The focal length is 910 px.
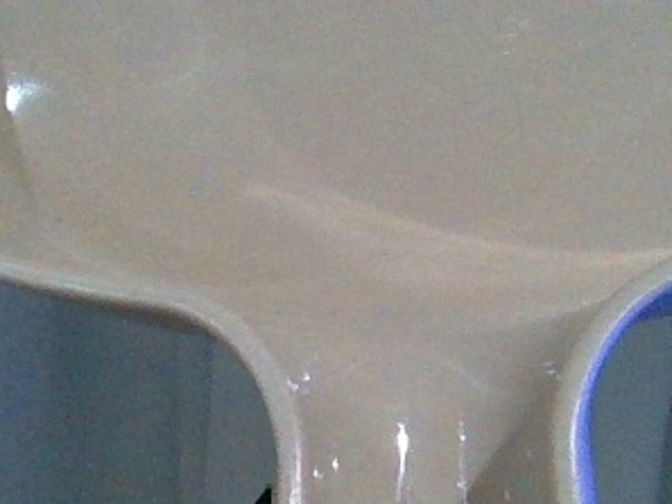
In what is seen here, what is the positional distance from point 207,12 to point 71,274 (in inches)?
4.21

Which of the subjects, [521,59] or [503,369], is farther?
[521,59]

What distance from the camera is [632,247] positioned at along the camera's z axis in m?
0.153

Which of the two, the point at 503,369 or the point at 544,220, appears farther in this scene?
the point at 544,220

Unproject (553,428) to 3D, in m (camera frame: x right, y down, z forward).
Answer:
(0.019, 0.015, 0.077)

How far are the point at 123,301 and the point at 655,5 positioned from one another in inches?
4.85

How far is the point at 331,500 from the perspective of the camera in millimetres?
82

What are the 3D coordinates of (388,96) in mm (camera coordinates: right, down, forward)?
(10, -29, 174)

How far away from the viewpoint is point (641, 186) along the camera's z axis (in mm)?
157

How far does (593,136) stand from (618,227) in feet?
0.059

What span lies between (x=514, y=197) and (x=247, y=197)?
49mm

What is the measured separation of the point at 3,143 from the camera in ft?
0.599

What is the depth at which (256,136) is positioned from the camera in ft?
0.580

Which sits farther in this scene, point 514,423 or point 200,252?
point 200,252

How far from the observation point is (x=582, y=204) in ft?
0.519

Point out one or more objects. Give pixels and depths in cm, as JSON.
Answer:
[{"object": "pale beige dustpan", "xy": [397, 46], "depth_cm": 17.7}]

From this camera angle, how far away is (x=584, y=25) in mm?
171

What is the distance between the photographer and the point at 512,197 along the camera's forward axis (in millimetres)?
161
